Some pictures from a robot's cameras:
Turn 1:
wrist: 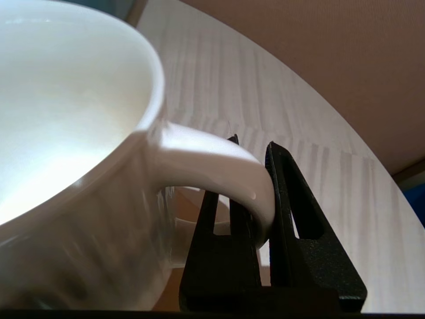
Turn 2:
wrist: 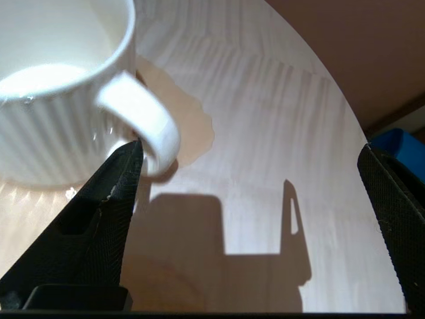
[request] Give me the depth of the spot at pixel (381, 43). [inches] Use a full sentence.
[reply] From the viewpoint of this photo, the spot at pixel (381, 43) is 15.1 inches away.
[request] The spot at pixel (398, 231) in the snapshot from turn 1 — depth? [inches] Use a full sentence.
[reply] Looking through the camera, the spot at pixel (398, 231) in the snapshot from turn 1 is about 7.4 inches away.
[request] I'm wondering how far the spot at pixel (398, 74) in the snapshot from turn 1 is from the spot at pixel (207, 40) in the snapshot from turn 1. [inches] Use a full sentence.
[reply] Between the spot at pixel (207, 40) in the snapshot from turn 1 and the spot at pixel (398, 74) in the snapshot from turn 1, the distance is 9.0 inches.
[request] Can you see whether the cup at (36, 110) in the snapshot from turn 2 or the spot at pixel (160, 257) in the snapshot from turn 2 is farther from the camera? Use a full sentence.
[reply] Of the cup at (36, 110) in the snapshot from turn 2 and the spot at pixel (160, 257) in the snapshot from turn 2, the more remote from the camera is the spot at pixel (160, 257) in the snapshot from turn 2.
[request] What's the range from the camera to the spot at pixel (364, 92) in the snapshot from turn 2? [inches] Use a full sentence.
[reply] The z-distance from the camera to the spot at pixel (364, 92) in the snapshot from turn 2 is 18.8 inches.
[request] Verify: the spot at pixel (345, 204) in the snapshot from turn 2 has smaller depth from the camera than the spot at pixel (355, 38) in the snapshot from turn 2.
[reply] yes
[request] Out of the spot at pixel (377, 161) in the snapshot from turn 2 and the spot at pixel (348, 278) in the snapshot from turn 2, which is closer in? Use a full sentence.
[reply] Of the spot at pixel (377, 161) in the snapshot from turn 2 and the spot at pixel (348, 278) in the snapshot from turn 2, the one in front from the camera's view is the spot at pixel (377, 161) in the snapshot from turn 2.
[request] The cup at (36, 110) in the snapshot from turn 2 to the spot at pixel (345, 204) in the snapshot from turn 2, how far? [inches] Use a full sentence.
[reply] The straight-line distance between the cup at (36, 110) in the snapshot from turn 2 and the spot at pixel (345, 204) in the snapshot from turn 2 is 8.0 inches.
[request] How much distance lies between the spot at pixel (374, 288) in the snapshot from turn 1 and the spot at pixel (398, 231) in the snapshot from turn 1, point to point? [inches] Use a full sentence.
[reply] Taking depth into account, the spot at pixel (374, 288) in the snapshot from turn 1 and the spot at pixel (398, 231) in the snapshot from turn 1 are 2.0 inches apart.
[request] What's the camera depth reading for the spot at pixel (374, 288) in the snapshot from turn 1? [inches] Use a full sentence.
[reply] The camera is separated from the spot at pixel (374, 288) in the snapshot from turn 1 by 6.4 inches.
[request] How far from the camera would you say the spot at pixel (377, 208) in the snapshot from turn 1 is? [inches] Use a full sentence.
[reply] The image puts the spot at pixel (377, 208) in the snapshot from turn 1 at a depth of 7.7 inches.
